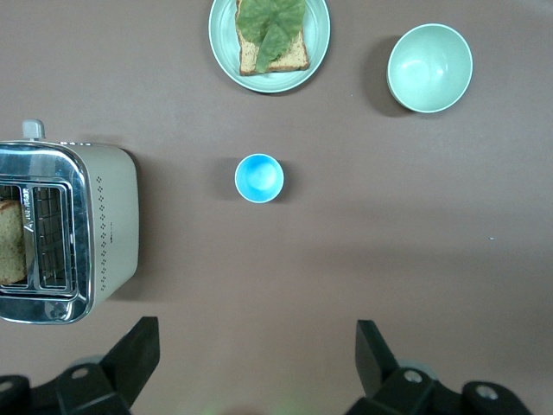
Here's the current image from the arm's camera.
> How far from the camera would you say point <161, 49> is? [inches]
It's roughly 22.5 inches from the lens.
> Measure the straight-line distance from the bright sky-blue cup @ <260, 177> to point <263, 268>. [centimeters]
My estimate is 17.3 centimeters.
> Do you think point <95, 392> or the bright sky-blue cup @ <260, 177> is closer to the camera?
Closer: point <95, 392>
